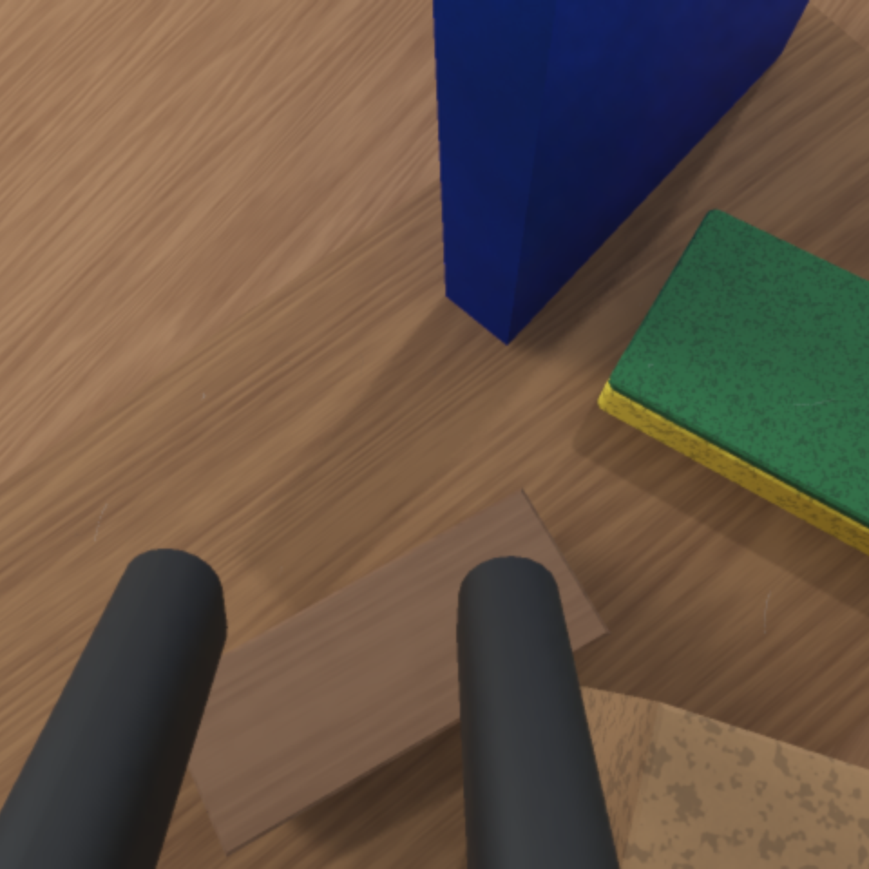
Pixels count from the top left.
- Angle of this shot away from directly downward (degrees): 16°
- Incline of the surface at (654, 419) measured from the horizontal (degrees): 89°
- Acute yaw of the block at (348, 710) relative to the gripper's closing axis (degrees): 30°
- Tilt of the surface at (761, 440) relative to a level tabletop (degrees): 0°
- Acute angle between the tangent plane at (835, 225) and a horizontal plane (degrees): 0°
